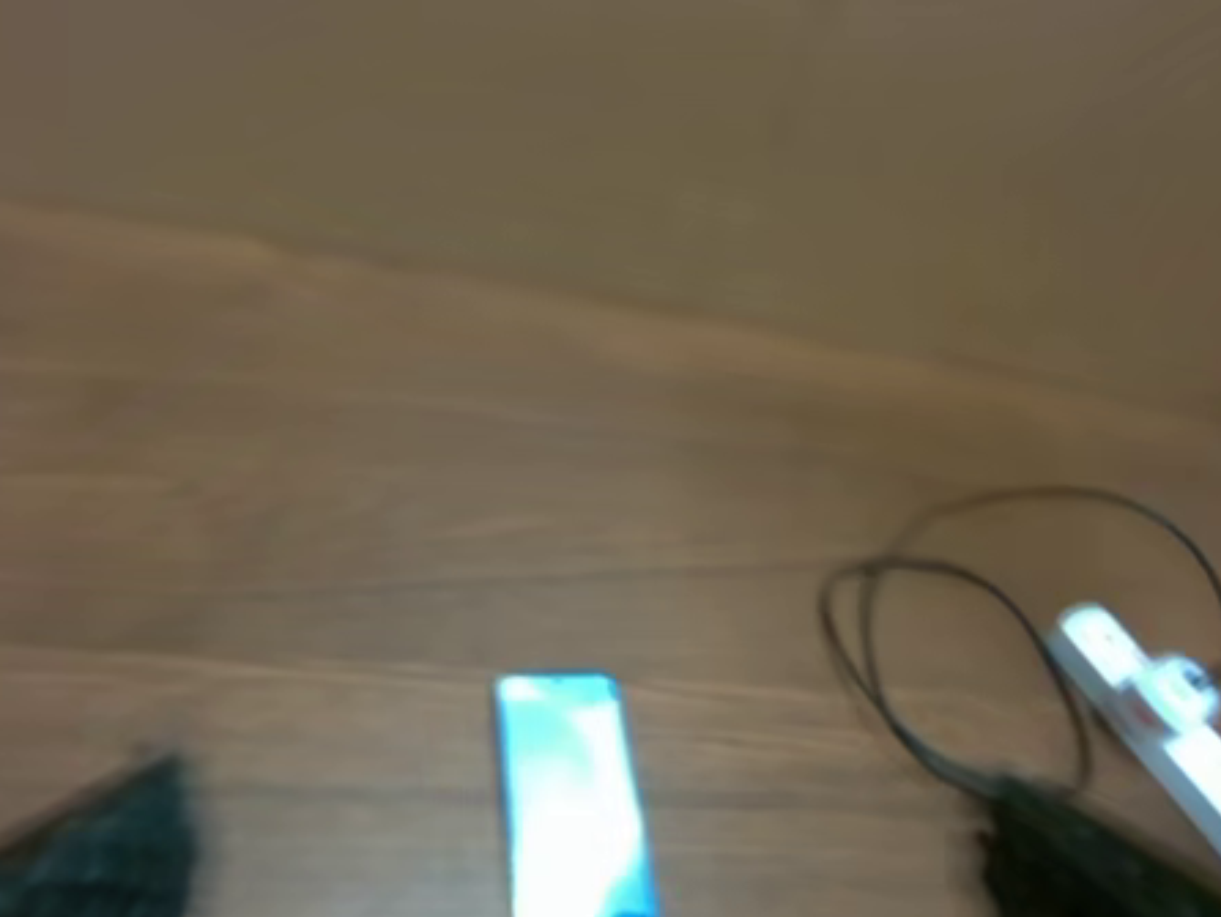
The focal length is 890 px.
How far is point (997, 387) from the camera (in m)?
0.892
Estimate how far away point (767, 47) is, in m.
0.638
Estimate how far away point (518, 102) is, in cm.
65.2
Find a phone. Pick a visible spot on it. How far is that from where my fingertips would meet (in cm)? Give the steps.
Where the fingertips would meet: pixel (587, 809), depth ~ 9.5 cm
Phone: pixel (584, 907), depth ~ 46.4 cm
Ahead = object depth - fingertip depth = 46.4 - 9.5 = 36.9 cm
Right of the fingertips ~ -0.6 cm
Down from the fingertips ~ 18.3 cm
Distance = sqrt(ahead**2 + right**2 + down**2) = sqrt(36.9**2 + (-0.6)**2 + 18.3**2) = 41.2 cm
